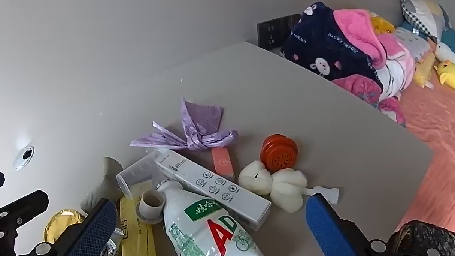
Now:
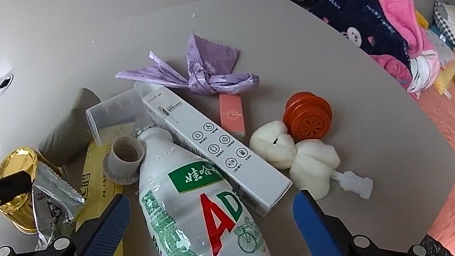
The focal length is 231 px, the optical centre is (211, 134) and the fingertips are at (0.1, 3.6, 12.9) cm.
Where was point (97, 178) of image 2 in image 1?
[133, 222]
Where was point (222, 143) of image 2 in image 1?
[218, 184]
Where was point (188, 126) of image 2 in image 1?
[192, 176]
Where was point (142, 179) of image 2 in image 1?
[165, 217]
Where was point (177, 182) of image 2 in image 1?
[190, 214]
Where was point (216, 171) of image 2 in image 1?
[216, 204]
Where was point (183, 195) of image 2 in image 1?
[196, 222]
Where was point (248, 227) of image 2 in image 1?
[242, 235]
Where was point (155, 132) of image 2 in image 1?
[170, 184]
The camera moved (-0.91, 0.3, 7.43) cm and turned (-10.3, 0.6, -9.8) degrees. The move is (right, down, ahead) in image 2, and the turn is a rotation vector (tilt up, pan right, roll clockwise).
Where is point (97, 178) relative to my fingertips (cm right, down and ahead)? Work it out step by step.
Match in image 1: (133, 222)
Lens distortion: noticeable, but triangulation still works here
With the camera's turn undone = (133, 222) rotated by (10.3, -0.6, 9.8) degrees = (124, 164)
Shift in x = 124 − 97 = 27 px
Pixels from centre = 124 − 211 = -87 px
Depth = (focal length × move right − pixels from centre × move ahead) / shift = (231 × (-0.91) − (-87) × 7.43) / 27 = (-210.21 − (-646.41)) / 27 = 436.2 / 27 = 16.2 cm
Right of the camera ≈ -8.9 cm
Down from the camera ≈ 3.4 cm
From the fingertips = (right, down, depth) − fingertips = (-8.9, 3.4, 16.2) − (0.1, 3.6, 12.9) = (-9.0, -0.2, 3.3) cm
Would closing now pinch that exact spot? no
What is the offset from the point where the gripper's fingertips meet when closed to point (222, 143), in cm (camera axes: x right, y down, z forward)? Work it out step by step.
Match in image 1: (218, 184)
Lens distortion: too large to triangulate
Estimated depth ≈ 17.1 cm
Right of the camera = (x − centre x) × depth / focal length = (222 − 211) × 17.1 / 231 = 0.8 cm
Down from the camera = (y − centre y) × depth / focal length = (143 − 134) × 17.1 / 231 = 0.7 cm
From the fingertips = (right, down, depth) − fingertips = (0.8, 0.7, 17.1) − (0.1, 3.6, 12.9) = (0.7, -2.9, 4.2) cm
Would closing now pinch that exact spot? no
